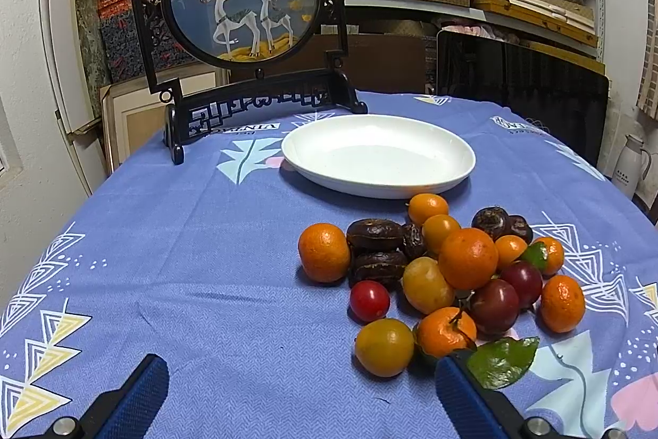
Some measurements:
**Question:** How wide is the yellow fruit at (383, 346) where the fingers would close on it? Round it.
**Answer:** Roughly 4 centimeters.

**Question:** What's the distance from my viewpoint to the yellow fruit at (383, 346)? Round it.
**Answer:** Looks like 19 centimeters.

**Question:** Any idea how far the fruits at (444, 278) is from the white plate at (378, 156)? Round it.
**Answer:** Just about 28 centimeters.

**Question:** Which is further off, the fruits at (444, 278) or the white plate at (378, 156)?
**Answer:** It's the white plate.

